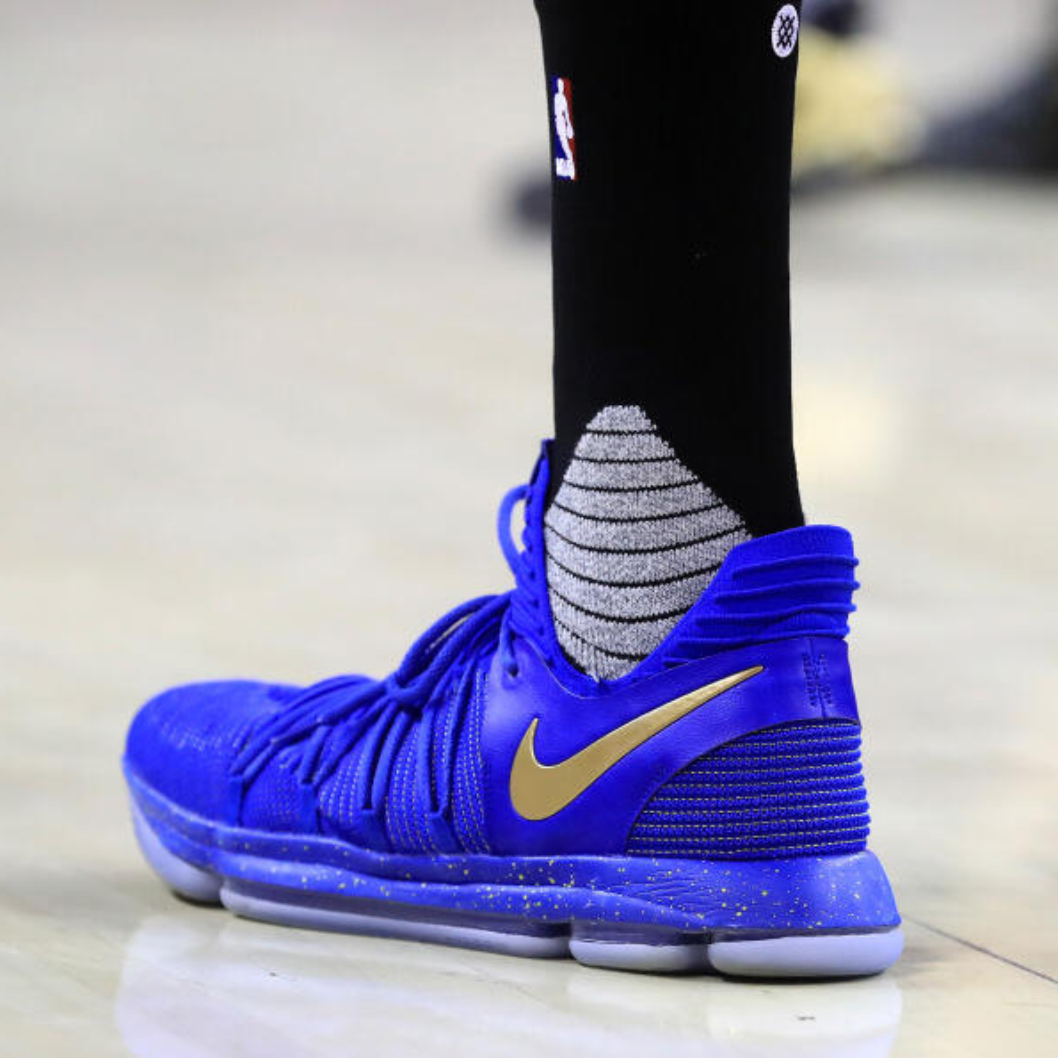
**what length is the blue nike sneaker at (552, 781)
(a) 0.7 m
(b) 0.3 m**
b

**Please, the length of the speckled outsole at (505, 930)?
(a) 0.3 m
(b) 0.6 m**
a

